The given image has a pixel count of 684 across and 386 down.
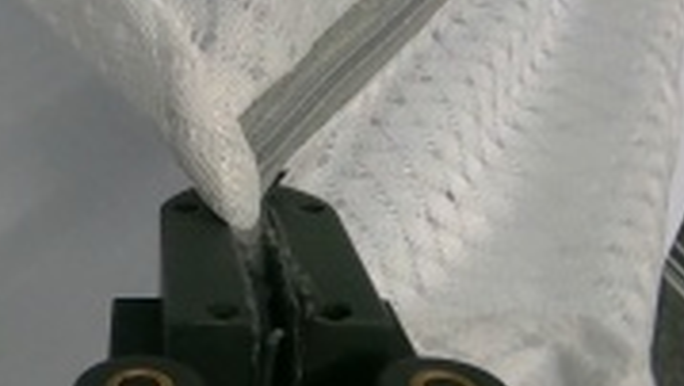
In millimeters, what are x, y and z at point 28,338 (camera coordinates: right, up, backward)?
(-53, -25, -135)

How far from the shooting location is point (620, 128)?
0.22m

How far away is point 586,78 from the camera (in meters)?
0.23

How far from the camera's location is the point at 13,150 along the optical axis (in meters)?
0.15

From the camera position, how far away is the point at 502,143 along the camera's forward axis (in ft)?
0.67

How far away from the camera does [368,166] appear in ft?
0.58

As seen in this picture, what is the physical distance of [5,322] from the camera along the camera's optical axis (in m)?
0.13

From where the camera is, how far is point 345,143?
17.7 cm

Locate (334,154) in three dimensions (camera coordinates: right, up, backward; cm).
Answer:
(-0.2, 0.8, -17.4)

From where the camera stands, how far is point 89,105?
163 mm

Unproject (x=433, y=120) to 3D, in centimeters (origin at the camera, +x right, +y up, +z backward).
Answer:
(1.9, 1.6, -19.2)

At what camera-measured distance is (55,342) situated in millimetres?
137
